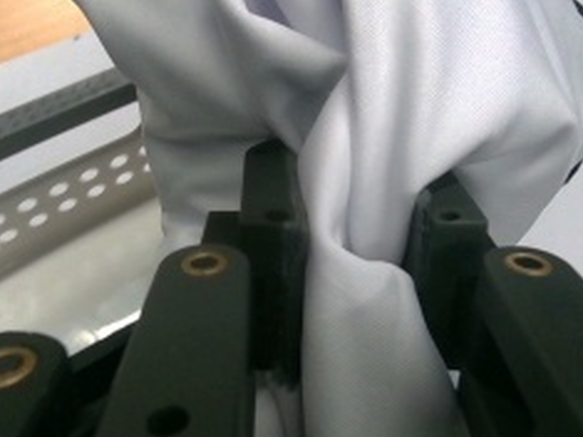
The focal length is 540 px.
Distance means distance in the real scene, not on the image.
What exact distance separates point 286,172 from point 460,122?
0.031 meters

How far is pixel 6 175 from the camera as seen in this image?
28.1 cm

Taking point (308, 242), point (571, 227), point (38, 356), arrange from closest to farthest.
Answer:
point (38, 356)
point (308, 242)
point (571, 227)

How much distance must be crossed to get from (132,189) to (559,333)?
0.778 feet

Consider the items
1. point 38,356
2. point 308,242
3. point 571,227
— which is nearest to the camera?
point 38,356

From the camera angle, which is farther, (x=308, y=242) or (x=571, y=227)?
(x=571, y=227)

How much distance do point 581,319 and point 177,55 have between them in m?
0.077

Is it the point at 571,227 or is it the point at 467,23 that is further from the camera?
the point at 571,227

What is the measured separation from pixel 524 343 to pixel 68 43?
1.073 feet

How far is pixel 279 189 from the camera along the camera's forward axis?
0.090m

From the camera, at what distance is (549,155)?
0.108 m

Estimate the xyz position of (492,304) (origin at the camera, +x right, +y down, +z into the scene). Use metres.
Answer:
(0.028, 0.012, 0.075)

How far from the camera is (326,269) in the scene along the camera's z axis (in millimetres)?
81

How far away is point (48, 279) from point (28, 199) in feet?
0.156

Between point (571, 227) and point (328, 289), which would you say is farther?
point (571, 227)

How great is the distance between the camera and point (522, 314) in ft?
0.225

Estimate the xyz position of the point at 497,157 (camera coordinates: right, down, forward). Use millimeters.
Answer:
(39, -12, 102)

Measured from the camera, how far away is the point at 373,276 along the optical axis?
8.0 cm

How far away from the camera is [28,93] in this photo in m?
0.306

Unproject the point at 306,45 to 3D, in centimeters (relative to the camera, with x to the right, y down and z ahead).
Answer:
(0.3, -2.9, 9.0)

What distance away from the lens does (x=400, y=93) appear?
9.0 cm

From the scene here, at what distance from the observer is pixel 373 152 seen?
0.088 m
